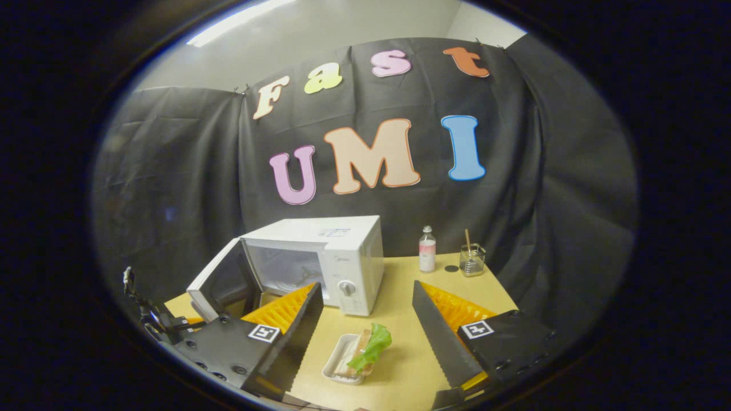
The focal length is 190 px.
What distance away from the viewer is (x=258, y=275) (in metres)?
0.49

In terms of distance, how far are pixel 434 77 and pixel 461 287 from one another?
3.040 ft

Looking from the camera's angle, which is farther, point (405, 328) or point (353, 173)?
point (353, 173)

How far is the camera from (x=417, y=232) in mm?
720

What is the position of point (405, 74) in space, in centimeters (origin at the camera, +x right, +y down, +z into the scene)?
(16.9, -67.7, 58.0)

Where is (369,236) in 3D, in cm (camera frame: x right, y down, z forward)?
(0.7, 8.0, 46.4)

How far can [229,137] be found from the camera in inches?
32.69

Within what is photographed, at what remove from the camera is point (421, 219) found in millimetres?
704

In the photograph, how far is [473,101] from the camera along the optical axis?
53.3 cm

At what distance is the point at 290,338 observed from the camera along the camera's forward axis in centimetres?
6.6

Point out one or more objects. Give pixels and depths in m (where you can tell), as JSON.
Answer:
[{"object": "white tray", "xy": [333, 365]}, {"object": "microwave oven", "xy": [320, 260]}, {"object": "bottle", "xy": [426, 249], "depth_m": 0.586}, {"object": "sandwich", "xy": [365, 351]}, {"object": "glass cup", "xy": [472, 260]}, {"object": "table", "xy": [400, 319], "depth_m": 0.379}]

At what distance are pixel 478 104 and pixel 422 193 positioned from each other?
0.52 m

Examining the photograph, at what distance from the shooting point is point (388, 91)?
0.62 m

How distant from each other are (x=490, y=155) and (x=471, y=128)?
0.471 ft

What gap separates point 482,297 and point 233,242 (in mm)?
764

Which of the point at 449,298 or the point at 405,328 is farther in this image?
the point at 405,328

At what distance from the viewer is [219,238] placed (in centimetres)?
82.3

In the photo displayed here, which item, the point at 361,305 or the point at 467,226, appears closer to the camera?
the point at 361,305
